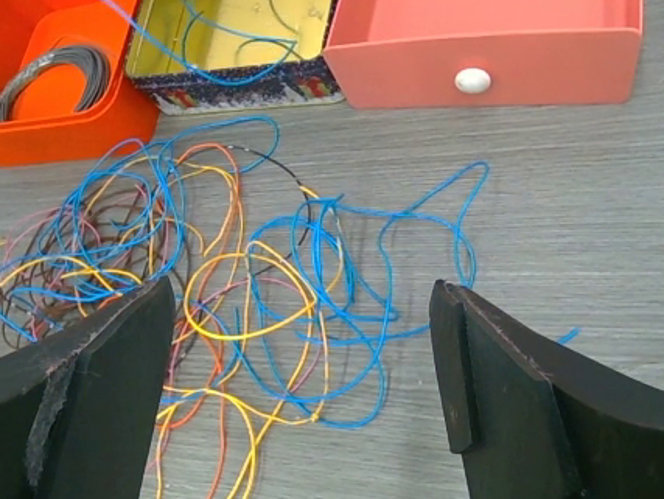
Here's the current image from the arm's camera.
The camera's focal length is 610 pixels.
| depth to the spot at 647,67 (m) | 0.38 |
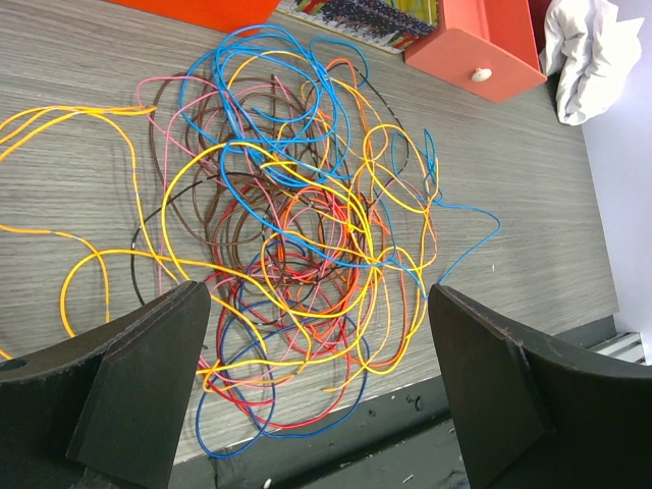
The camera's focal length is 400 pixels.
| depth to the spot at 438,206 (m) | 0.42 |
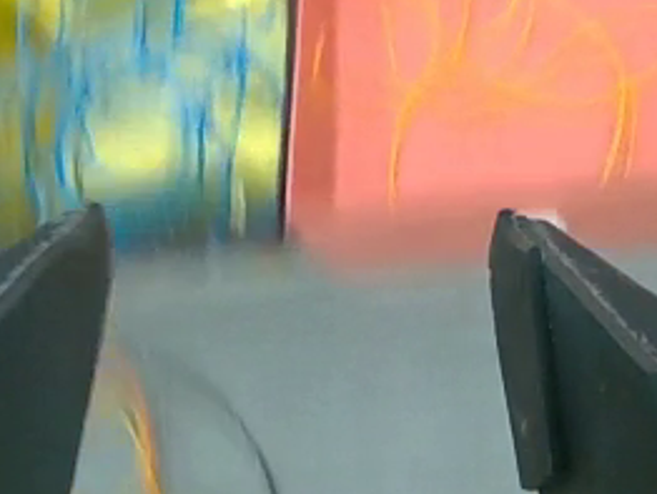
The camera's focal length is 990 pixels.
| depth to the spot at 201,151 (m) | 0.47 |
